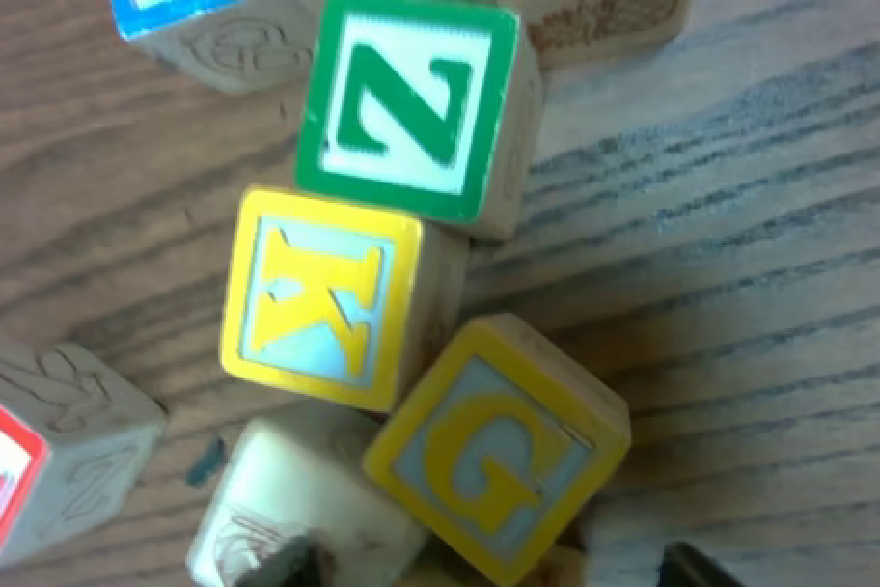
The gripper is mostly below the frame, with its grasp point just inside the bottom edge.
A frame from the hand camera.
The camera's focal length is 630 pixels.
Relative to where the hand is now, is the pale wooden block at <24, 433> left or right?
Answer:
left
